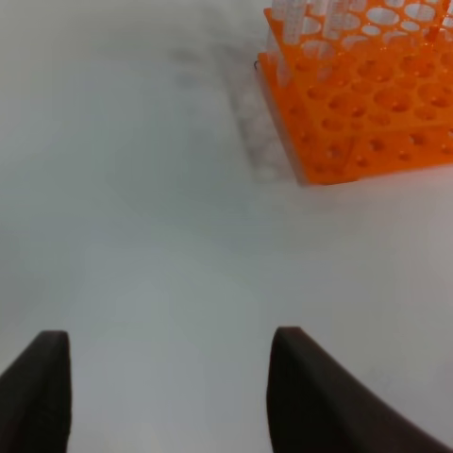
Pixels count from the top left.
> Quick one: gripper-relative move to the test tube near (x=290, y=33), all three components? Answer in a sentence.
The move that takes the tool tip to the test tube near (x=290, y=33), in its own frame, is 0.102 m to the right, 0.041 m up and 0.366 m forward.
